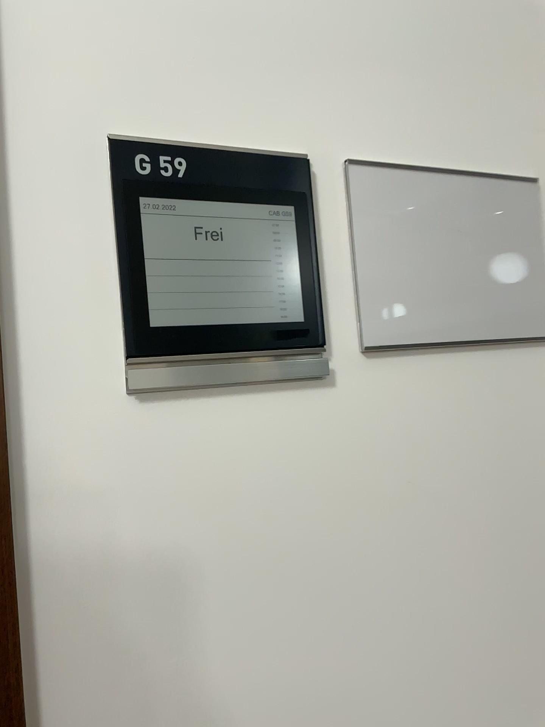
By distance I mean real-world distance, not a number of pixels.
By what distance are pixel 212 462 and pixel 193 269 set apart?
19 cm

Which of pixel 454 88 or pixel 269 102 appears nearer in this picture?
pixel 269 102

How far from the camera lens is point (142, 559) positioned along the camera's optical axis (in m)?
0.54

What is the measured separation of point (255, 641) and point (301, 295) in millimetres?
346

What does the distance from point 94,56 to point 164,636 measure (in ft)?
1.77

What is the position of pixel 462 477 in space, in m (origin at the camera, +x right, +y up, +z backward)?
(0.23, -0.14, -0.72)

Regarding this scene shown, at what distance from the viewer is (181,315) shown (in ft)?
1.89

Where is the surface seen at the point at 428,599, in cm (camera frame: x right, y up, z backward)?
(18, -27, -68)

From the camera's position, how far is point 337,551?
64cm

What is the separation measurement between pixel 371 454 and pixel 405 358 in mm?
118

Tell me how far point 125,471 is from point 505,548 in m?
0.48

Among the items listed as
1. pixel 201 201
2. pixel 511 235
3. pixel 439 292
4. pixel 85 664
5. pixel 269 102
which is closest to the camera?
pixel 85 664

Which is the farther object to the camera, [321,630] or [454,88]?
[454,88]

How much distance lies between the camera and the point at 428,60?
0.75 metres

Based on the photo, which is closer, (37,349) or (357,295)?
(37,349)

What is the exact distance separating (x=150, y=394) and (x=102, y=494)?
0.32 ft

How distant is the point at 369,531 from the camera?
654 mm

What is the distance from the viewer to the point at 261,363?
611mm

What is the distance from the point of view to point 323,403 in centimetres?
64

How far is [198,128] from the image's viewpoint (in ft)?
1.99

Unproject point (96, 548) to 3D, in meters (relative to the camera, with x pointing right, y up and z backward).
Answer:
(-0.15, -0.17, -0.53)

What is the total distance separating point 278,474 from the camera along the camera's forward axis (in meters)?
0.61

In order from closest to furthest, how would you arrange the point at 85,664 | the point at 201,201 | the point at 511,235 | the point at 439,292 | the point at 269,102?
the point at 85,664 < the point at 201,201 < the point at 269,102 < the point at 439,292 < the point at 511,235
